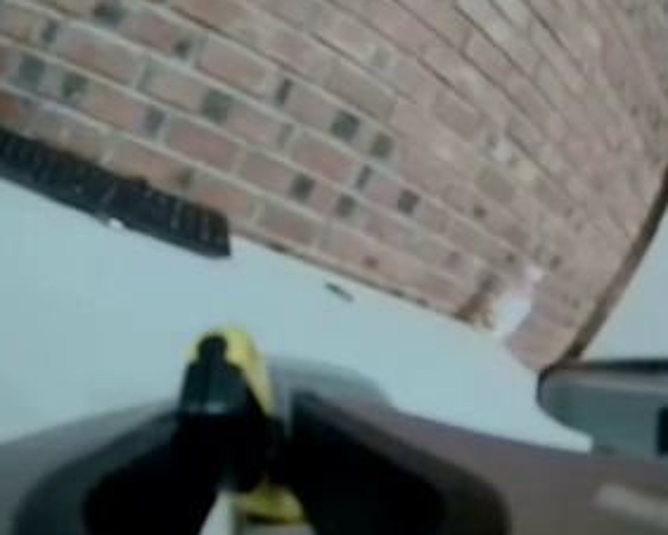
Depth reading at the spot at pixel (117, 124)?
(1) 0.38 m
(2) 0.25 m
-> 1
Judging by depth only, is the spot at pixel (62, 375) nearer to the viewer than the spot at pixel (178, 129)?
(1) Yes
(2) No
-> 1
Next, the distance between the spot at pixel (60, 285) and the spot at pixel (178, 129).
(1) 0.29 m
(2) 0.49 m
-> 1
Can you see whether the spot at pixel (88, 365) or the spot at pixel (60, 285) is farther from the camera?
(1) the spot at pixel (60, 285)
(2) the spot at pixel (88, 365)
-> 1
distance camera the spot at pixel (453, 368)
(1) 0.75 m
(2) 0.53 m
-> 2
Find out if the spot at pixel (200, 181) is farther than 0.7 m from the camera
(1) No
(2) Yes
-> 1
